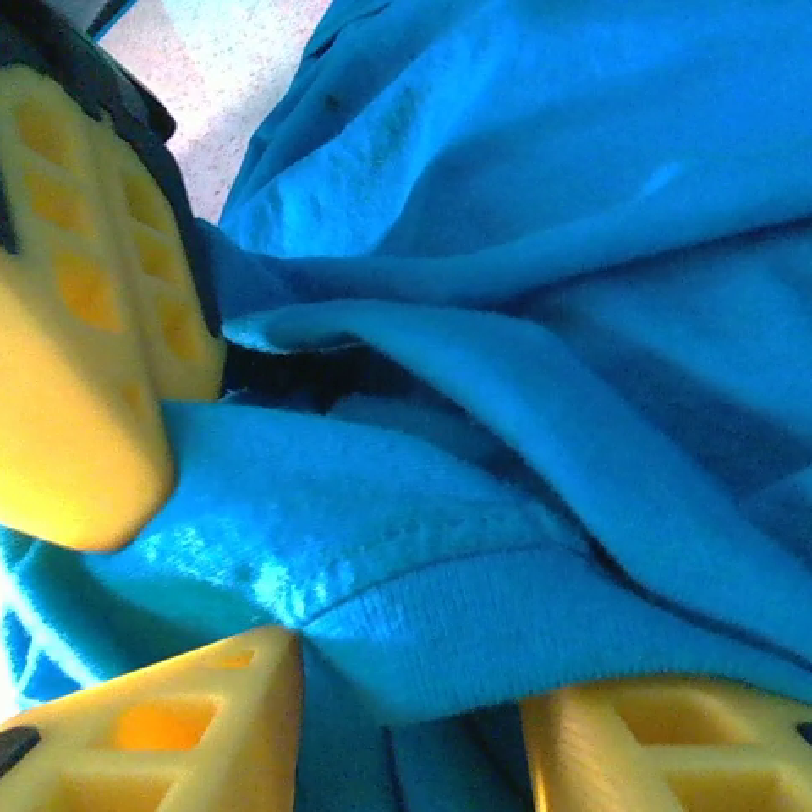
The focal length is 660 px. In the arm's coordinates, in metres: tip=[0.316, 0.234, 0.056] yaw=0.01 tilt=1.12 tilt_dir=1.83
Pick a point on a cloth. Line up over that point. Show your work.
Cloth: at (621, 241)
Going straight down, the gripper lands at: (409, 658)
Gap right in the picture: about 0.042 m
Gap up in the picture: about 0.069 m
Picture right, in the arm's axes = (cos(yaw), sin(yaw)) = (cos(0.01), sin(0.01)) = (1.000, 0.010)
Picture up, in the arm's axes = (-sin(yaw), cos(yaw)) = (-0.010, 1.000)
Move = gap right * picture right + gap up * picture up = 0.042 * (1.000, 0.010) + 0.069 * (-0.010, 1.000) = (0.041, 0.069) m
Target = tip + move = (0.316, 0.234) + (0.041, 0.069) = (0.357, 0.303) m
Length of the move = sqrt(0.041^2 + 0.069^2) = 0.080 m
Lined up before moving (within 0.02 m)? 0.080 >= 0.02, so no
